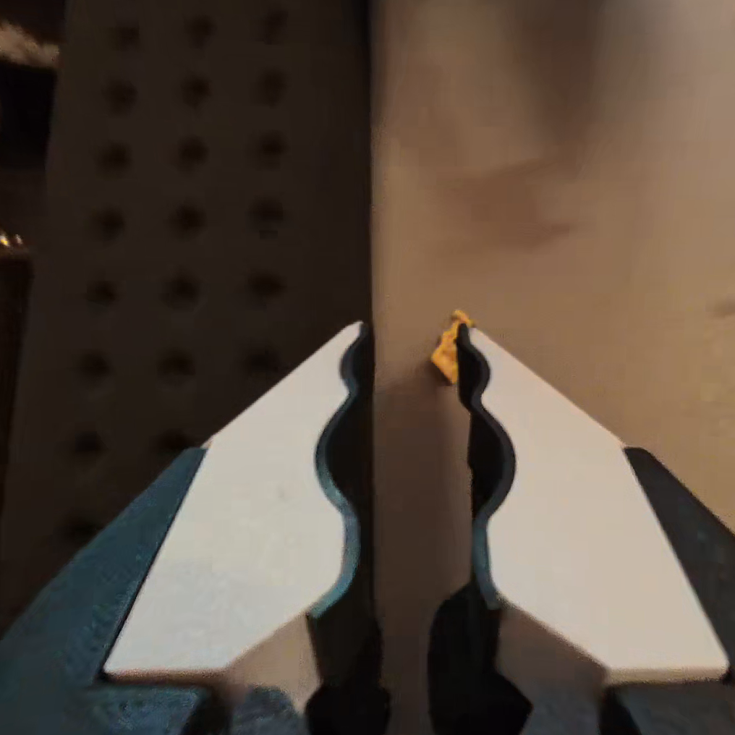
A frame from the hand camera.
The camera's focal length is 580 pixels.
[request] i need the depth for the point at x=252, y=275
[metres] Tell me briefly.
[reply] I'd say 0.167 m.
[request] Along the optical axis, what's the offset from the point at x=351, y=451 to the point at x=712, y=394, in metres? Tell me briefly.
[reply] by 0.050 m
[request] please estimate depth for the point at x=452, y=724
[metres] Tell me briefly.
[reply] It's roughly 0.146 m from the lens.
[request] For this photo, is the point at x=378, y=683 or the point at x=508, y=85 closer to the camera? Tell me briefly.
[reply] The point at x=378, y=683 is nearer the lens.
